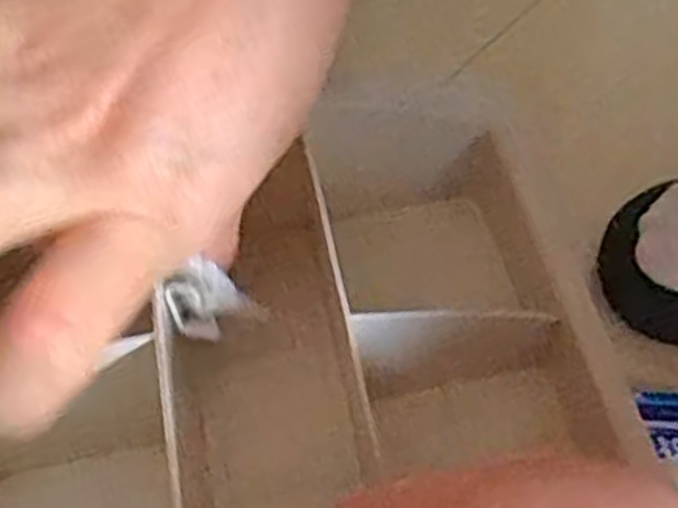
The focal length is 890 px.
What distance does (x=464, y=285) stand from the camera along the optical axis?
0.326 meters

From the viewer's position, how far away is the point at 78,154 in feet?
0.636

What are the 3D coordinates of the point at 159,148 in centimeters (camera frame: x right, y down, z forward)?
(-4.0, -2.4, 20.1)

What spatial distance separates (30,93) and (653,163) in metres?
0.551

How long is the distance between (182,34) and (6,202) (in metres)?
0.054

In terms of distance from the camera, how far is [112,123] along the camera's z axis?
7.75 inches

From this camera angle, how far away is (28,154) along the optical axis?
19.0 cm

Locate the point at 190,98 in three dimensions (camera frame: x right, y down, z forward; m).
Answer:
(-0.034, -0.035, 0.204)

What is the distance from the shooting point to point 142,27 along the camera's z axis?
0.657ft

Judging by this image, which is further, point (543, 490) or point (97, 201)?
point (97, 201)

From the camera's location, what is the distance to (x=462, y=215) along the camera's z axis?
329mm

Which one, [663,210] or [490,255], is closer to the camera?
[490,255]

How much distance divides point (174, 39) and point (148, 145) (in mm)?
25

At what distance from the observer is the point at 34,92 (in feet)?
0.639

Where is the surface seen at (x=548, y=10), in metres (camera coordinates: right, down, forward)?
(0.171, -0.199, 0.726)

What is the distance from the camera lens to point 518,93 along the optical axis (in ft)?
2.240

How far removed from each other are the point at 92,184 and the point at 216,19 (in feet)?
0.156

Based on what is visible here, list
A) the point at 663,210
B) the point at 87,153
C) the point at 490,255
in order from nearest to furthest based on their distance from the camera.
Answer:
the point at 87,153 < the point at 490,255 < the point at 663,210

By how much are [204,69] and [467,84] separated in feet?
1.652

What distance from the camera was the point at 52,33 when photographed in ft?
0.651

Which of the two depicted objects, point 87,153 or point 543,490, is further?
point 87,153

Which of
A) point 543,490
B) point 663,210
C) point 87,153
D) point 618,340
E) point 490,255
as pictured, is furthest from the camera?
point 618,340

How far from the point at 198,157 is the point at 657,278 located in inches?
15.75
